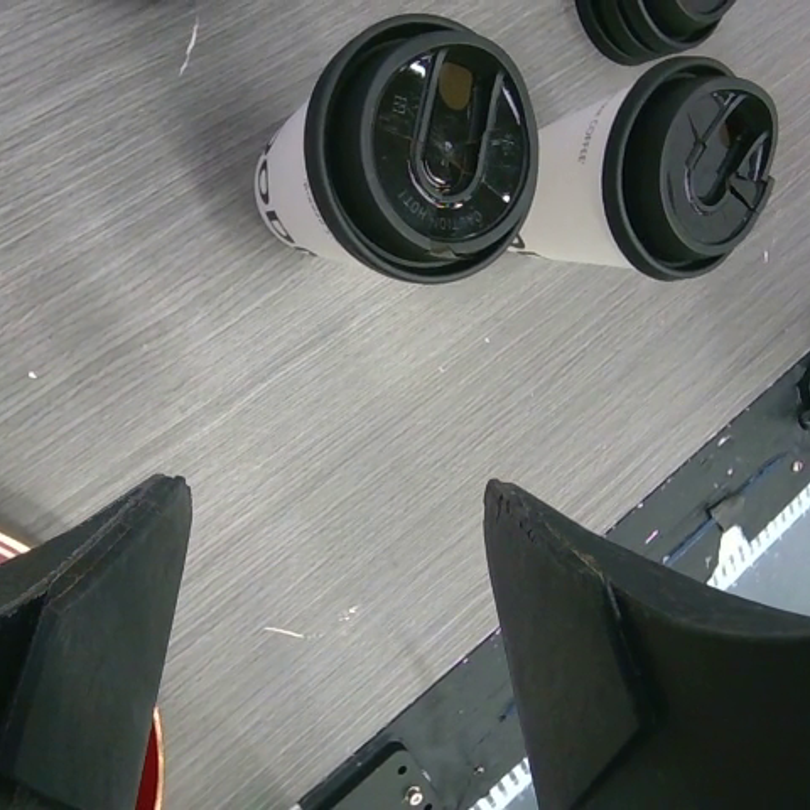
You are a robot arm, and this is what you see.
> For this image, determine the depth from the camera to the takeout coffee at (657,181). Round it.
About 26 cm.
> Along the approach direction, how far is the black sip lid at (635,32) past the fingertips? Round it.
About 31 cm.
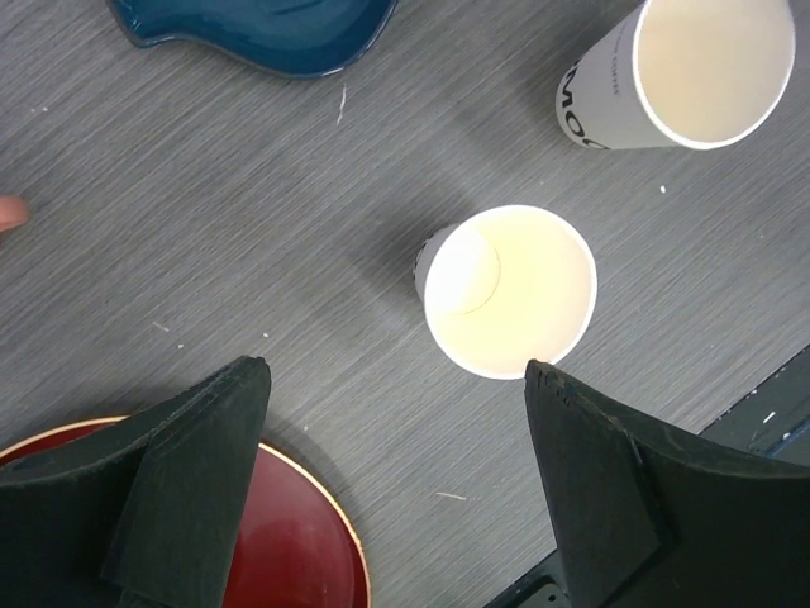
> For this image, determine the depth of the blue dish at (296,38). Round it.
About 29 cm.
